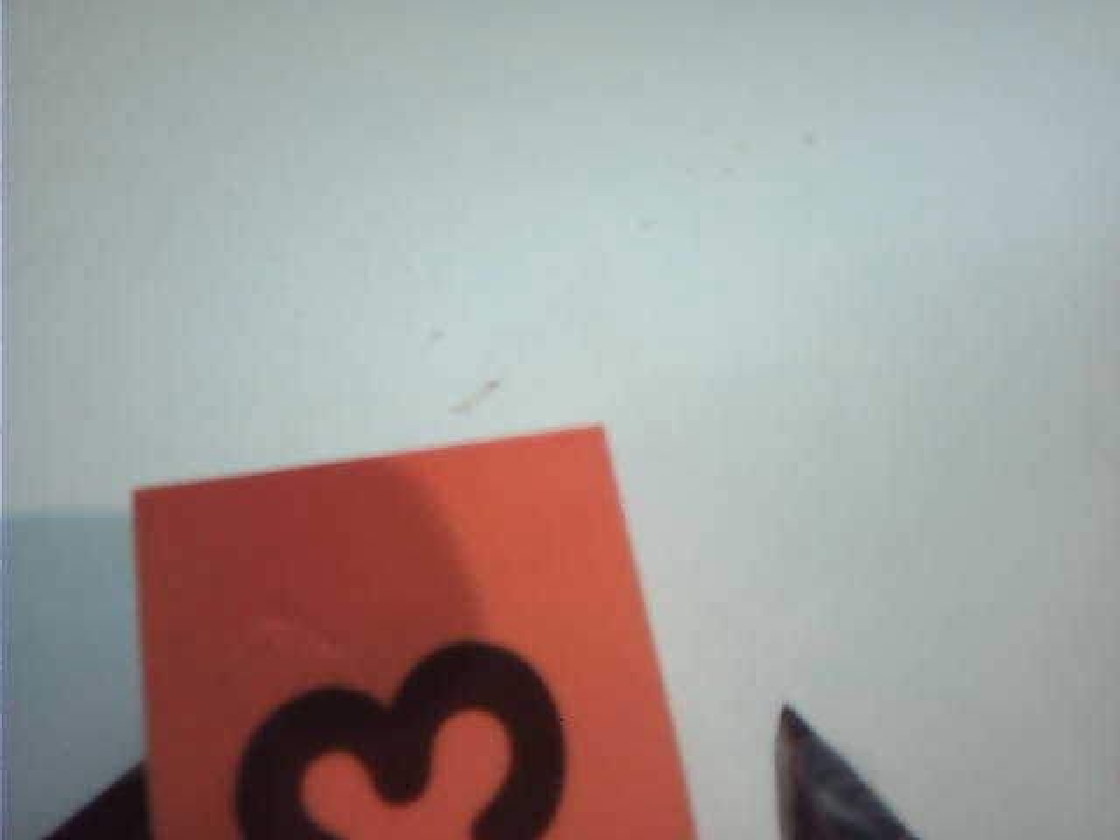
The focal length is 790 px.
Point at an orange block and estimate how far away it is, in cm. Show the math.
Pixel: (398, 646)
Endpoints: (145, 661), (648, 633)
Span in the image = sqrt((648 - 145)^2 + (661 - 633)^2) = 504 px
True span: about 5.0 cm
Distance from the camera = focal length * true span / span in the image = 790 * 5.0 / 504 = 7.8 cm
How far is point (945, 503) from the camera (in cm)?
21.1
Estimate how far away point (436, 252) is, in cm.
20.6
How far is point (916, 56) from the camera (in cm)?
26.0
